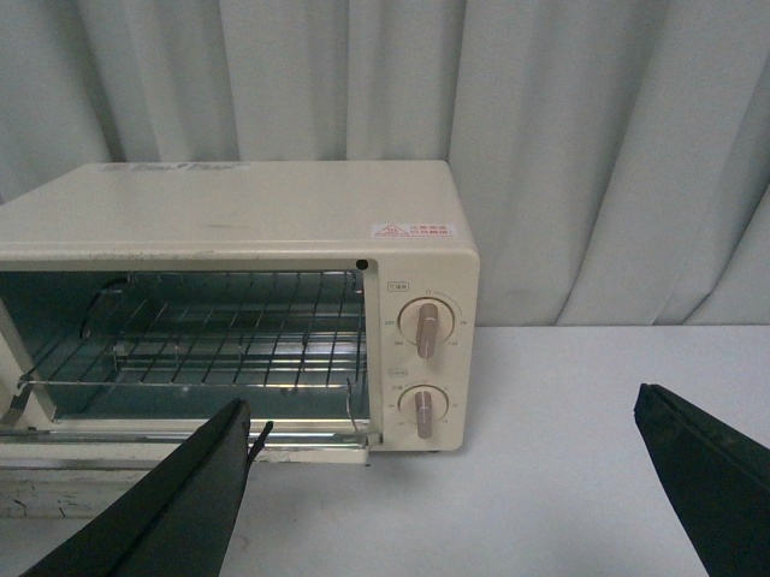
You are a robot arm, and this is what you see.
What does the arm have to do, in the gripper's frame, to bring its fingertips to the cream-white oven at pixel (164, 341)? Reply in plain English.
The TCP reaches the cream-white oven at pixel (164, 341) after a tool-frame translation of 0.230 m left, 0.210 m down and 0.311 m forward.
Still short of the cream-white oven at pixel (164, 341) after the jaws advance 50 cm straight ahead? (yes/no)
No.
